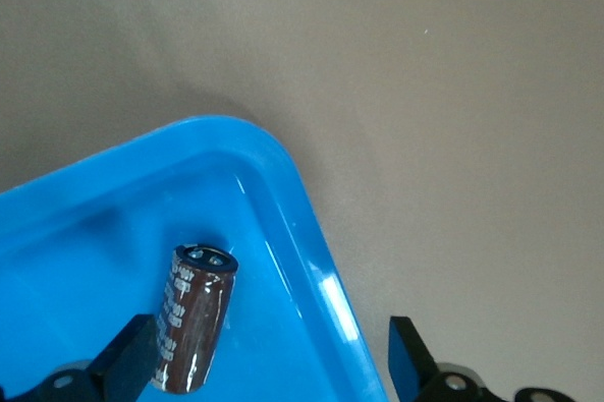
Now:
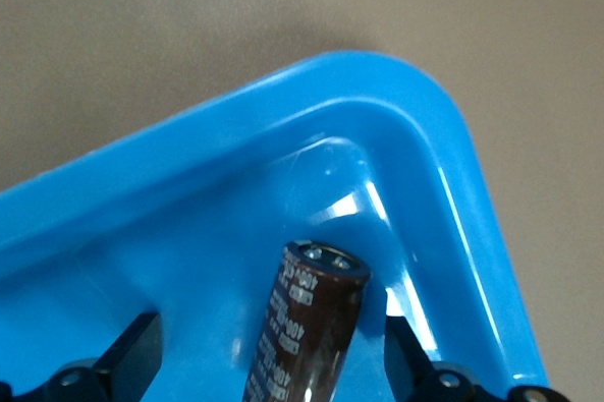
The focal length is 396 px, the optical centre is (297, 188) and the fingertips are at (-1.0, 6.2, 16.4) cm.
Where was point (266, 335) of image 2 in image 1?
[161, 315]
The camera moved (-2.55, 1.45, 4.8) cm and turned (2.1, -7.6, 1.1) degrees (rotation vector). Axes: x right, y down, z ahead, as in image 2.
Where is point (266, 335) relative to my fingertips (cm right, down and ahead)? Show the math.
Same point in image 1: (161, 315)
Lens distortion: small
With the camera's turn undone = (161, 315) rotated by (-2.1, 7.6, -1.1) degrees = (219, 328)
Shift in x = 219 - 266 = -47 px
Pixels from centre = 219 - 297 = -78 px
Depth = (focal length * move right - pixels from centre * move ahead) / shift = (396 * (-2.55) - (-78) * 4.8) / (-47) = (-1009.8 - (-374.4)) / (-47) = -635.4 / (-47) = 13.5 cm
Right of the camera = (x - centre x) * depth / focal length = (266 - 297) * 13.5 / 396 = -1.1 cm
Down from the camera = (y - centre y) * depth / focal length = (335 - 188) * 13.5 / 396 = 5.0 cm
From the fingertips = (right, down, depth) - fingertips = (-1.1, 5.0, 13.5) - (-1.0, 6.2, 16.4) = (-0.1, -1.2, -2.9) cm
Would the fingertips close on that exact spot? maybe
